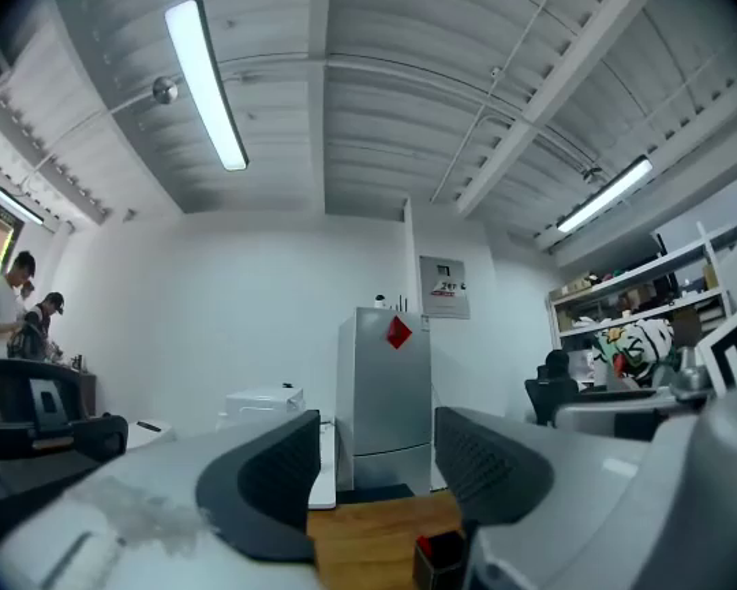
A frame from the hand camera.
<question>What distance separates the surface at 511,155 from the camera?</question>
<answer>1.22 metres.</answer>
<question>What distance separates the surface at 277,127 from the camera?</question>
<answer>1.31 metres.</answer>
<question>What distance separates the surface at 344,164 from the camera?</question>
<answer>1.69 metres.</answer>
<question>What distance separates the surface at 513,305 from the camera?</question>
<answer>2.03 metres.</answer>
